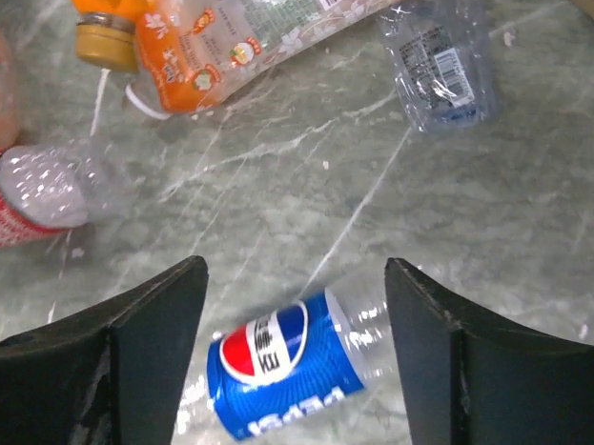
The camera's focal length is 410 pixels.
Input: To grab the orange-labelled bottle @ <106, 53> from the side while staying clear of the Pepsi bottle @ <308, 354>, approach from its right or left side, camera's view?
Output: Left.
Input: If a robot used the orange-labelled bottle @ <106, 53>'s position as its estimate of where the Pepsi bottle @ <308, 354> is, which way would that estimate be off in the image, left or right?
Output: Left.
